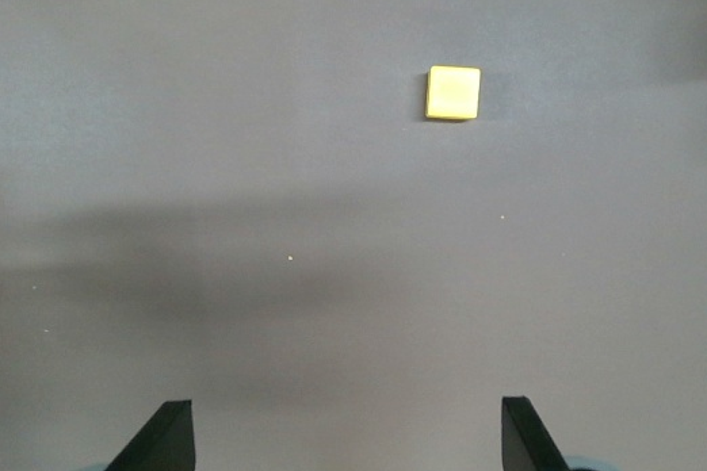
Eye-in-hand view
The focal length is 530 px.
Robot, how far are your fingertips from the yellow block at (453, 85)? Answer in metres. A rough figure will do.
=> The fingertips are 0.42 m from the yellow block at (453, 85).
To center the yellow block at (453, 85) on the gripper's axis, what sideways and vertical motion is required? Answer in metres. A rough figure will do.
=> To line the gripper up with the yellow block at (453, 85) in its own frame, it should move 0.09 m to the right and 0.15 m up.
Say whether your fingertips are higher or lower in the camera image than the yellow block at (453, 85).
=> In the camera image, the fingertips appear lower than the yellow block at (453, 85).
